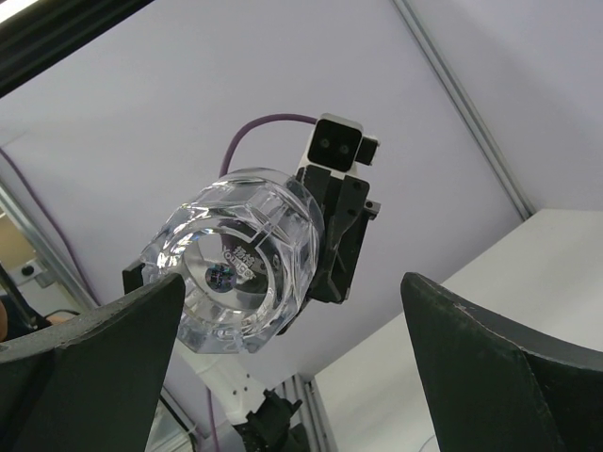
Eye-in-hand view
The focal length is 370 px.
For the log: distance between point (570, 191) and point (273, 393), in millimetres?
755 mm
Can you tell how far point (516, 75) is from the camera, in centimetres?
73.7 cm
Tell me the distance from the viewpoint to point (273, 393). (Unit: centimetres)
61.7 cm
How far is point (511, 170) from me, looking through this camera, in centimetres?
93.1 cm
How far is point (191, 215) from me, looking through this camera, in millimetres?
146 mm
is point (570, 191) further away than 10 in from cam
yes
